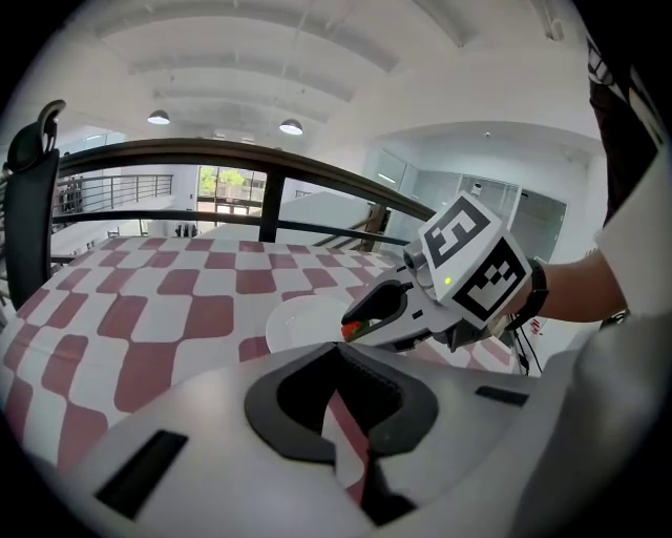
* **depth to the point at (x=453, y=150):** 190.0cm
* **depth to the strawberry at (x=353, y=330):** 18.2cm
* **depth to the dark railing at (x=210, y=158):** 34.1cm
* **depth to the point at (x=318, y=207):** 208.8cm
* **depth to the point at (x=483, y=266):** 7.7cm
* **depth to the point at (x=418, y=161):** 305.7cm
